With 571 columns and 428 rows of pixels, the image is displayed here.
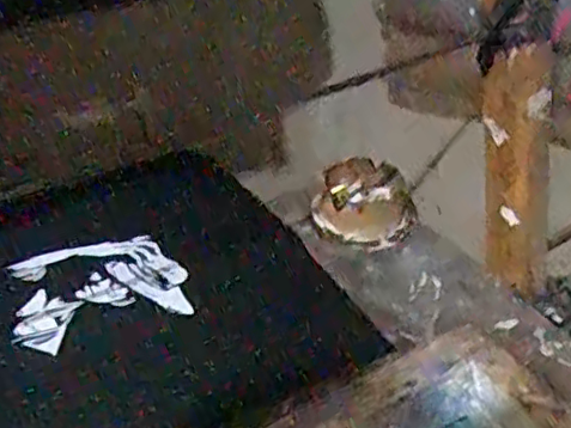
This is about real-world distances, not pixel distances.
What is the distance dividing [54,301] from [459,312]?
348mm

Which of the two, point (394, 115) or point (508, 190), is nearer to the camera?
point (508, 190)

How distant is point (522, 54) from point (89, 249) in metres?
0.417

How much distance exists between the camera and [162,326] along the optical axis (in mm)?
619

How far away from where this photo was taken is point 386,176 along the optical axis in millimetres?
723

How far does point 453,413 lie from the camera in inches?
21.21

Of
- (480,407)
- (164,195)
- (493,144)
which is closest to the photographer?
(480,407)

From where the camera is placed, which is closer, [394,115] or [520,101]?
[520,101]

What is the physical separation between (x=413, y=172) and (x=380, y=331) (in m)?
0.223

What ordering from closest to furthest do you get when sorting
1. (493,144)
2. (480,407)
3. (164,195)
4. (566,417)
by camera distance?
(566,417)
(480,407)
(493,144)
(164,195)

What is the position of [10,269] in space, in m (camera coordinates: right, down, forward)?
(-0.248, 0.050, 0.651)

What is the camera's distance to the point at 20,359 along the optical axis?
582mm

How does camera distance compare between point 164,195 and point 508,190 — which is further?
point 164,195

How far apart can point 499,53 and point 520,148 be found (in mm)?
82

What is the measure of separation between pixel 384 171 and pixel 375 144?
0.161 feet

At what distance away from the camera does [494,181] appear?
2.017 ft

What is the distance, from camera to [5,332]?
1.929 ft

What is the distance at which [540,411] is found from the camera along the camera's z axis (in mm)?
497

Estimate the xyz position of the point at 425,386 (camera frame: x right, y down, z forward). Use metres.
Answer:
(0.101, 0.125, 0.520)

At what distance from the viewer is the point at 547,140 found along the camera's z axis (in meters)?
0.583

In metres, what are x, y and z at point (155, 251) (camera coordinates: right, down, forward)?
(-0.124, 0.036, 0.686)

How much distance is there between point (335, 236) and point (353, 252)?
0.076 feet

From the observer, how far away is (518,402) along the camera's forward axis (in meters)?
0.505
